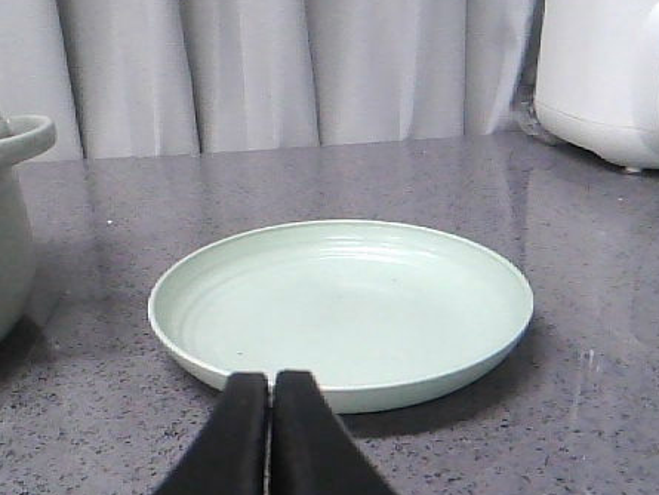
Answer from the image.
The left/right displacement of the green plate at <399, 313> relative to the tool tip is 2.9 in right.
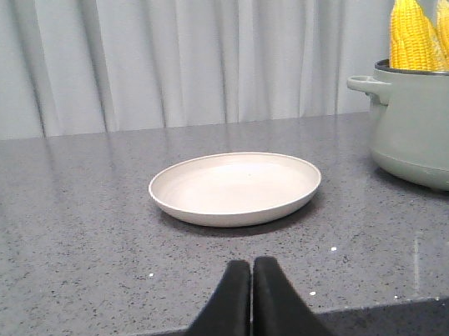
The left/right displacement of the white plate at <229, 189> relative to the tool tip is 0.8 in left.
